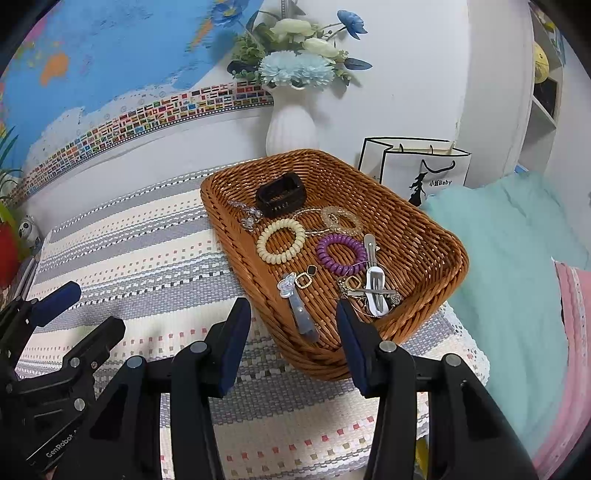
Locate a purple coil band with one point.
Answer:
[342,254]

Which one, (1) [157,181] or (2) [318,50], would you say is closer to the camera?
(2) [318,50]

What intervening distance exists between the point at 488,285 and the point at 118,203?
2.148ft

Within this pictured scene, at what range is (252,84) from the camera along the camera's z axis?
34.2 cm

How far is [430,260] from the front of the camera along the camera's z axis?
20.4 cm

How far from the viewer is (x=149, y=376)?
60 mm

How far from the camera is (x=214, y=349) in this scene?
77 mm

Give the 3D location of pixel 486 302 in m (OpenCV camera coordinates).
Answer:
(0.236, 0.070, 0.199)

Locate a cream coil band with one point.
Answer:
[282, 240]

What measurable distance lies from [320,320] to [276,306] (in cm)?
5.8

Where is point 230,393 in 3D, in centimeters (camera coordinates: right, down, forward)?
(-5.4, 12.4, 15.7)

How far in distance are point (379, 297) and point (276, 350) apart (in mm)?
104

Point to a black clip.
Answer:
(282, 194)

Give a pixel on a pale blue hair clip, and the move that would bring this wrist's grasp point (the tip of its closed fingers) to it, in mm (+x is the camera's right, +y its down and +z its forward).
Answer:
[301, 307], offset (5, 15, 58)

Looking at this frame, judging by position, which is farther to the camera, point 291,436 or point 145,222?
point 145,222

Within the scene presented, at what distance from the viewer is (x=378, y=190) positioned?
0.25 metres

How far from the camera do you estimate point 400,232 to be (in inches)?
9.23

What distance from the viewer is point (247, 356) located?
182 mm

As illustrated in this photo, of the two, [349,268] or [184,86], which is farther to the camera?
[184,86]

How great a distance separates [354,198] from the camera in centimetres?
28.3

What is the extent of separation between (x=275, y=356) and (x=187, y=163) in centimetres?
40.4

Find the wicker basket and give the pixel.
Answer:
(425, 236)
